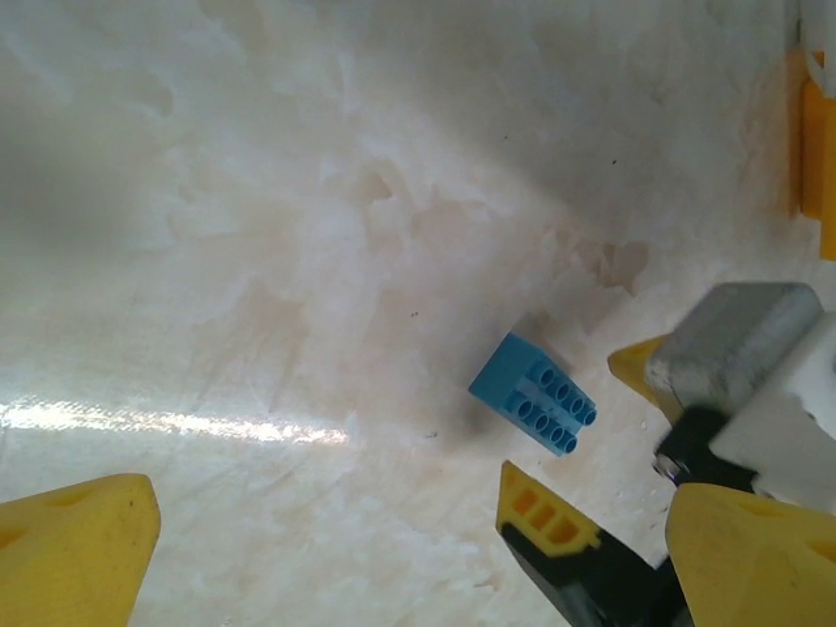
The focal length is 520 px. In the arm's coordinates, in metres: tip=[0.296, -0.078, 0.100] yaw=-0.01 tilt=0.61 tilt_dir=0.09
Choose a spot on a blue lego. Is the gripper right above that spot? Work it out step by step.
Blue lego: pixel (520, 384)
Spot straight below the gripper: (252, 337)
Offset right in the picture ≈ 0.099 m
Offset up in the picture ≈ -0.040 m
Picture right, in the arm's axes = (cos(yaw), sin(yaw)) = (cos(-0.01), sin(-0.01)) = (1.000, -0.010)
Picture up, in the arm's axes = (-sin(yaw), cos(yaw)) = (0.010, 1.000)
Move = offset right × picture right + offset up × picture up = 0.099 × (1.000, -0.010) + (-0.040) × (0.010, 1.000) = (0.099, -0.041) m
New position = tip + move = (0.296, -0.078) + (0.099, -0.041) = (0.395, -0.119) m
Distance to move = √(0.099² + (-0.041)²) = 0.107 m
Lined up (within 0.02 m)? 0.107 ≥ 0.02, so no
